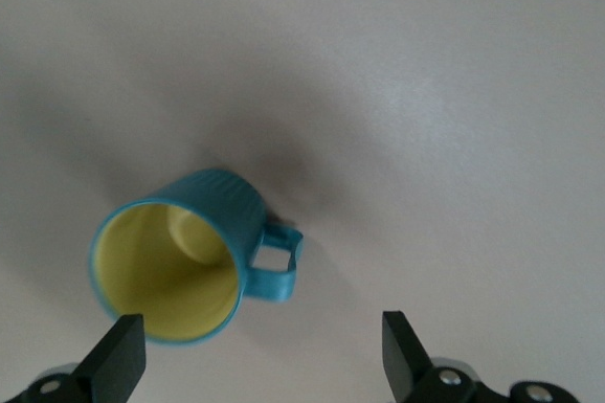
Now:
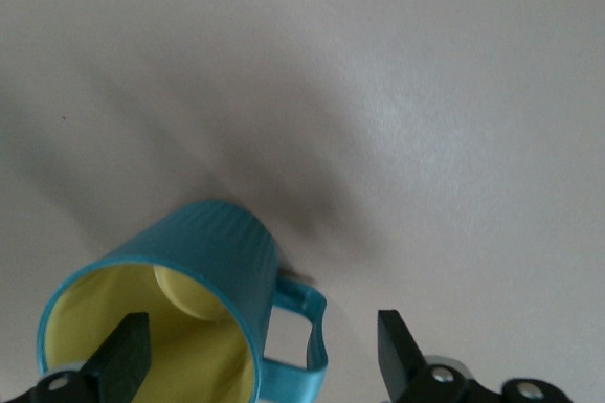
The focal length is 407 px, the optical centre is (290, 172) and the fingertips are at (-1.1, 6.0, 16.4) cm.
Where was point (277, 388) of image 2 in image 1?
[259, 287]
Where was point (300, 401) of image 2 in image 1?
[278, 295]
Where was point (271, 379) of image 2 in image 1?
[254, 281]
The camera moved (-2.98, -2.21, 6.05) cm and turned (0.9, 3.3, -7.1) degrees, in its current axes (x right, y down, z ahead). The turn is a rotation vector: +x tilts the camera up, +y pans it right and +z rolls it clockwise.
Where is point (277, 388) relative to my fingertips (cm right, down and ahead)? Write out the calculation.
Match in image 1: (259, 287)
Lens distortion: small
With the camera's turn undone = (259, 287) rotated by (-0.9, -3.3, 7.1) degrees = (221, 289)
Parallax in y = 289 - 388 = -99 px
Pixels from centre = 289 - 172 = 117 px
Depth = (focal length * move down - pixels from centre * move ahead) / parallax = (407 * (-2.21) - 117 * 6.05) / (-99) = (-899.47 - 707.85) / (-99) = -1607.32 / (-99) = 16.2 cm
Right of the camera = (x - centre x) * depth / focal length = (277 - 290) * 16.2 / 407 = -0.5 cm
Down from the camera = (y - centre y) * depth / focal length = (388 - 172) * 16.2 / 407 = 8.6 cm
From the fingertips = (right, down, depth) - fingertips = (-0.5, 8.6, 16.2) - (-1.1, 6.0, 16.4) = (0.6, 2.6, -0.2) cm
Is that point where the fingertips would close? no
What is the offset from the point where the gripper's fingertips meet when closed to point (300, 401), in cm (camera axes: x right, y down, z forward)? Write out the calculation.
Match in image 1: (278, 295)
Lens distortion: small
With the camera's turn undone = (278, 295) rotated by (-0.9, -3.3, 7.1) degrees = (239, 299)
Parallax in y = 299 - 401 = -102 px
Pixels from centre = 299 - 172 = 127 px
Depth = (focal length * move down - pixels from centre * move ahead) / parallax = (407 * (-2.21) - 127 * 6.05) / (-102) = (-899.47 - 768.35) / (-102) = -1667.82 / (-102) = 16.4 cm
Right of the camera = (x - centre x) * depth / focal length = (300 - 290) * 16.4 / 407 = 0.4 cm
Down from the camera = (y - centre y) * depth / focal length = (401 - 172) * 16.4 / 407 = 9.2 cm
From the fingertips = (right, down, depth) - fingertips = (0.4, 9.2, 16.4) - (-1.1, 6.0, 16.4) = (1.5, 3.2, 0.0) cm
Is that point where the fingertips would close? no
